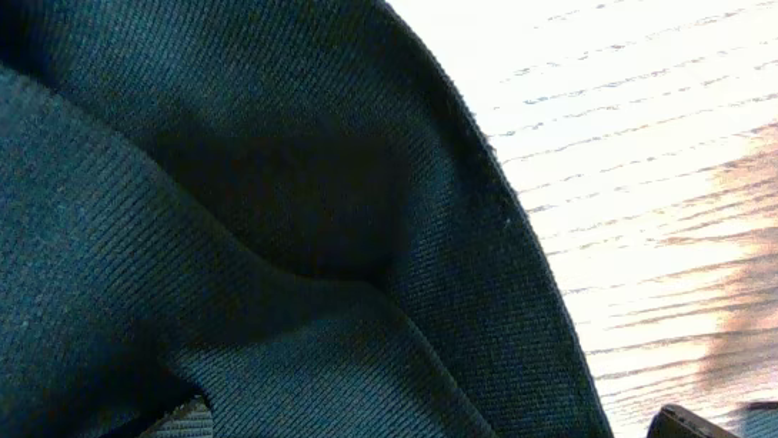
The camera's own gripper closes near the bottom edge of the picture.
Prompt: In the gripper's frame of reference, is the dark fabric at [257, 248] up or down from the jaws' axis, and how much, in inches?
Response: 0.9 in up.

Prompt: Is the gripper going to be short of the dark fabric at [257, 248] even after moving 2.4 in in the direction it points? Answer yes or no.
Response: No.

Prompt: The dark fabric at [257, 248] is on the left or the right of the end effector?
Response: Left.

